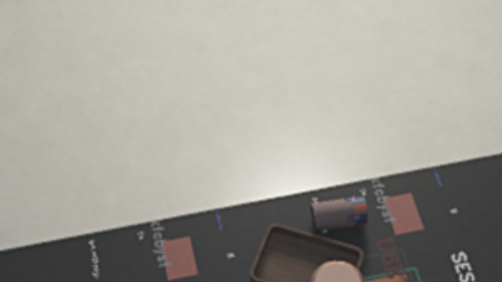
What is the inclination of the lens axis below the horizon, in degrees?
~54°

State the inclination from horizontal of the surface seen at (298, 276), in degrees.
~0°

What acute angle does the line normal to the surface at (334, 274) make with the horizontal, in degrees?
~89°

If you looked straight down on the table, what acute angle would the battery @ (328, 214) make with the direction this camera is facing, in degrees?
~83°

